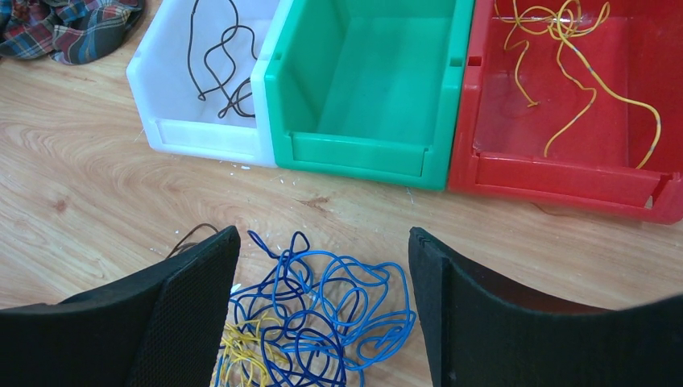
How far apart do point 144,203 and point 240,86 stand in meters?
0.138

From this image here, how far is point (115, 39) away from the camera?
39.3 centimetres

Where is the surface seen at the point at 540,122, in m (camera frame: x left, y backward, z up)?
(-0.144, -0.246, 0.049)

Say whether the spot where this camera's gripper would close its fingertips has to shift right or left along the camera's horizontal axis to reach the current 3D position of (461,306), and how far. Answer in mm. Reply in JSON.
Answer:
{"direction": "right", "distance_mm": 37}

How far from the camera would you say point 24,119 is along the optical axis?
39.8 cm

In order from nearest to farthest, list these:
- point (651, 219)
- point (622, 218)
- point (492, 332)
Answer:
point (492, 332), point (651, 219), point (622, 218)

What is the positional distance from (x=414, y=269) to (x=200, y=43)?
28.4cm

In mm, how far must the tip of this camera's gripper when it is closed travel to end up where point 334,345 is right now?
98

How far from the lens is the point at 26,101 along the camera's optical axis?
40.9 centimetres

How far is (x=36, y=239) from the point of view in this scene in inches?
12.87

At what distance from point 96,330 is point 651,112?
0.277 m

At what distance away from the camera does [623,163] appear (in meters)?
0.222

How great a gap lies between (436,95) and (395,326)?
176 millimetres

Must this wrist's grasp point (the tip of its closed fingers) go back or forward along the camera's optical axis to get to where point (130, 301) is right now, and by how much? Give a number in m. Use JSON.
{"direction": "back", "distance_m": 0.077}

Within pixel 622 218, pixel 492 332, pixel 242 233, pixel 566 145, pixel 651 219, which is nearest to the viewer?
pixel 492 332

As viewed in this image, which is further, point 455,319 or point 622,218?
point 622,218

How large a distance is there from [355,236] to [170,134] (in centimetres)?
17.0

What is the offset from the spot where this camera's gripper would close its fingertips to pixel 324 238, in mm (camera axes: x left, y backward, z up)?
(5, -108, -15)

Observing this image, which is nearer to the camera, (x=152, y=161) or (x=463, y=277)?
(x=463, y=277)

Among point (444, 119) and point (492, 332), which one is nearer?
point (492, 332)

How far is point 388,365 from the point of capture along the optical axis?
0.711 feet

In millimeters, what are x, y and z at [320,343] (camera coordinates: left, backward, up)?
(12, -227, -100)

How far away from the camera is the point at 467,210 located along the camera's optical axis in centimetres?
24.0

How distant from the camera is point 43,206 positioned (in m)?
0.341

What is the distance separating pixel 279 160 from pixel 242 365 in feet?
0.471

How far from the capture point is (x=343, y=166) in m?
0.237

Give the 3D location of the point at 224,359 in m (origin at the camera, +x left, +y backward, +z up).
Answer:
(0.077, -0.232, -0.113)
